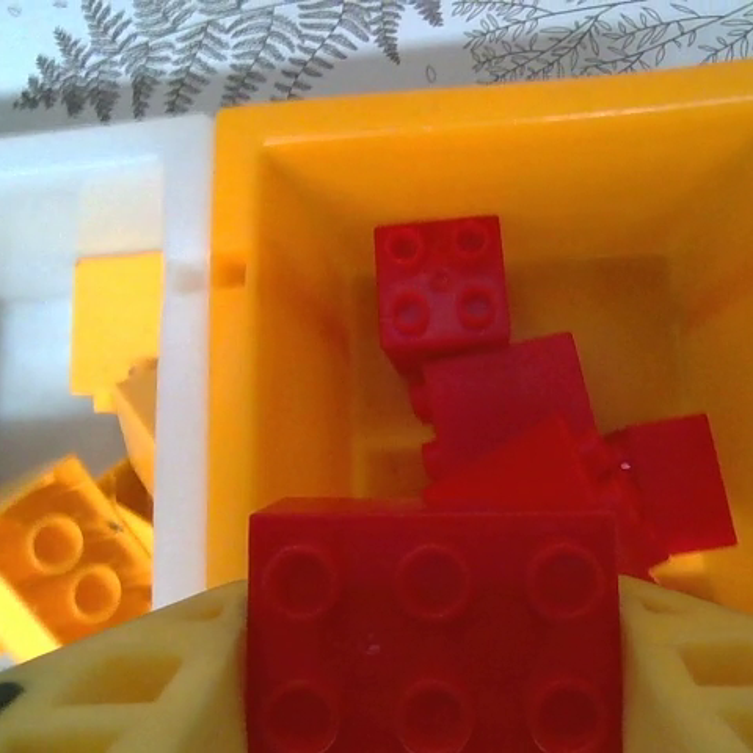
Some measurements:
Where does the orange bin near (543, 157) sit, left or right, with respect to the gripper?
Right.
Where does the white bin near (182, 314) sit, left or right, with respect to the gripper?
Left.
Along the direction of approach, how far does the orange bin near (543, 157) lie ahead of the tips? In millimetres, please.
63 mm.
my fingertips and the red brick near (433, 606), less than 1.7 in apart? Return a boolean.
True
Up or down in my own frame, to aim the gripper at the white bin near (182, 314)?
Up.
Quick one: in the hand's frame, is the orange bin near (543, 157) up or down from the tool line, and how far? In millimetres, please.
59 mm up.
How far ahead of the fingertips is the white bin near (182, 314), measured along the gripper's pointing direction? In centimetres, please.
4.2 cm.
